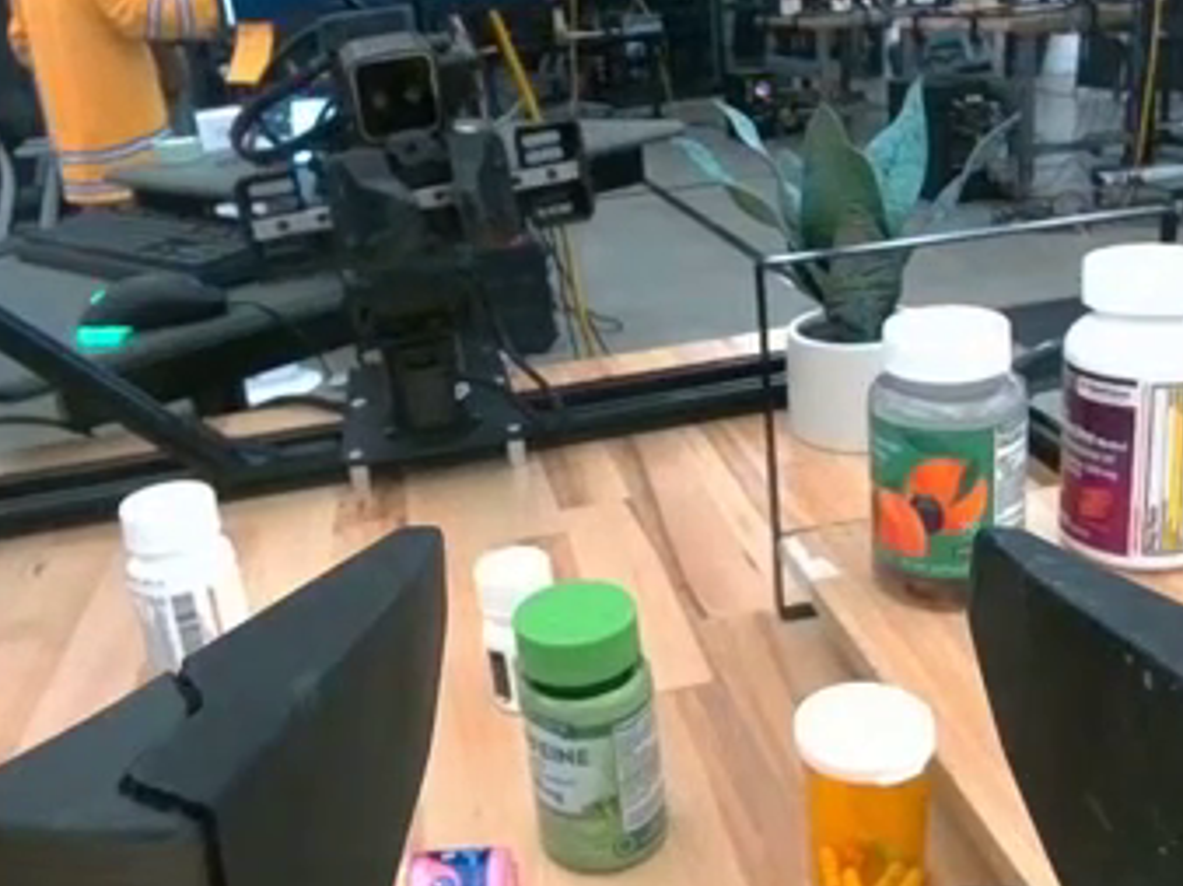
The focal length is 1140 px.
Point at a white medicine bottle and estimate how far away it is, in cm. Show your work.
Pixel: (183, 565)
Opposite edges: (131, 587), (235, 556)
Size in pixels = sqrt((235 - 131)**2 + (587 - 556)**2) = 109 px
Actual size ~ 4.8 cm
Distance from the camera = focal length * actual size / size in pixels = 1140 * 4.8 / 109 = 50.2 cm
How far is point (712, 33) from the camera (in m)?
4.85
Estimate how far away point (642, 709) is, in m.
0.40
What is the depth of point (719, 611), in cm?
56.9
